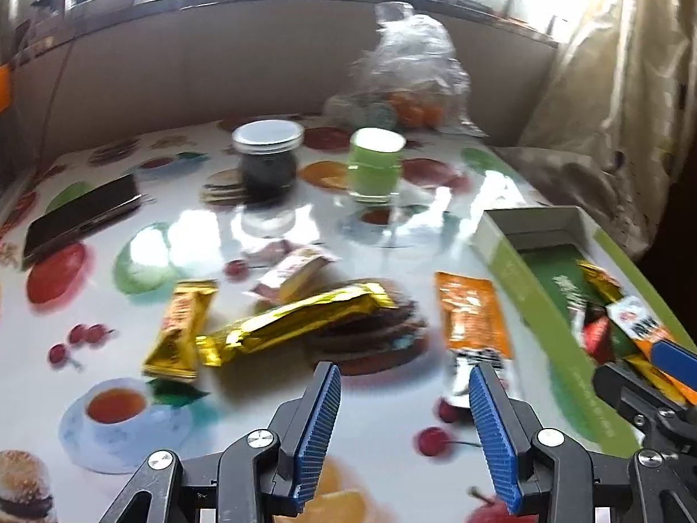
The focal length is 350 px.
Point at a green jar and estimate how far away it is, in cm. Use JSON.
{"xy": [374, 159], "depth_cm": 31.5}
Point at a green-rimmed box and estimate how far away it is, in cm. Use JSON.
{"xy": [528, 247], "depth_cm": 33.9}
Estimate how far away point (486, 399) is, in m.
0.098
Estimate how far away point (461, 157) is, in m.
0.470
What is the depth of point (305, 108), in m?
0.525
